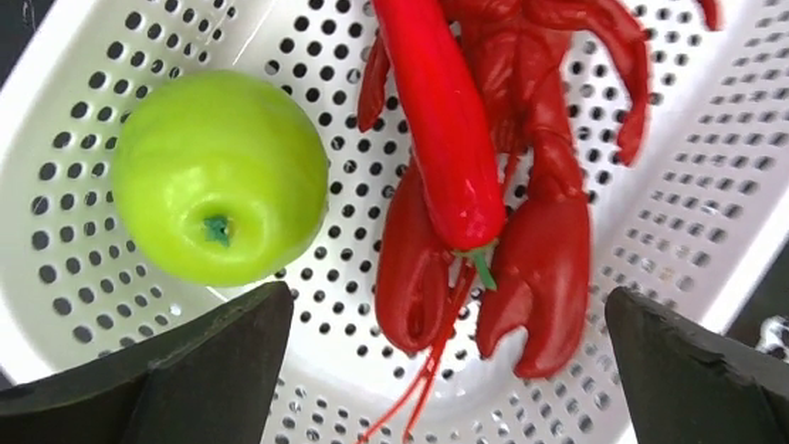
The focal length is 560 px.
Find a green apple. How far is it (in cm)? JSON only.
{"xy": [220, 175], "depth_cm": 18.0}
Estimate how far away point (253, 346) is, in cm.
12.3
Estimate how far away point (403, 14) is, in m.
0.204
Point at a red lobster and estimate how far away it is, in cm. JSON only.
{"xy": [547, 139], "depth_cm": 22.8}
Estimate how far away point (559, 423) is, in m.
0.238
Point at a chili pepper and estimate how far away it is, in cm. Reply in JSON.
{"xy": [426, 97], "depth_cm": 20.5}
